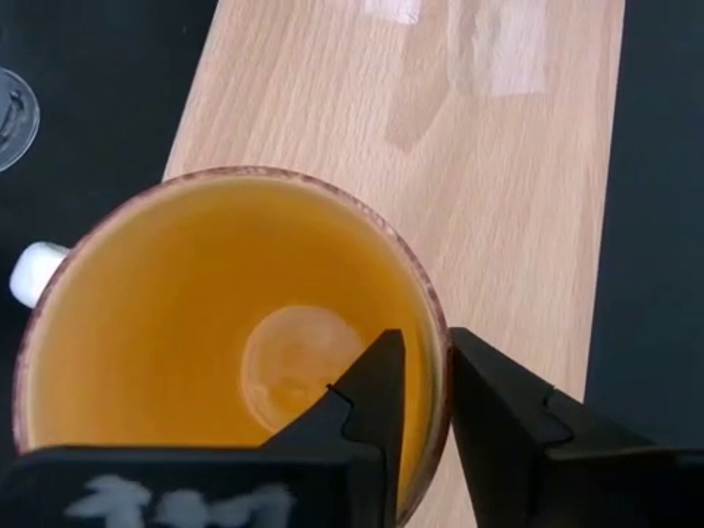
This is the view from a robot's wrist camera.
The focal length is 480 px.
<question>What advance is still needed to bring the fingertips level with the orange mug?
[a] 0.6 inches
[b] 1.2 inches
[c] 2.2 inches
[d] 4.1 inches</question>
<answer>[b]</answer>
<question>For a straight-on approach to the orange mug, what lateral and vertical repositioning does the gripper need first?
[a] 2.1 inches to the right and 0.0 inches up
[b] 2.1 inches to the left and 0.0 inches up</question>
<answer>[b]</answer>
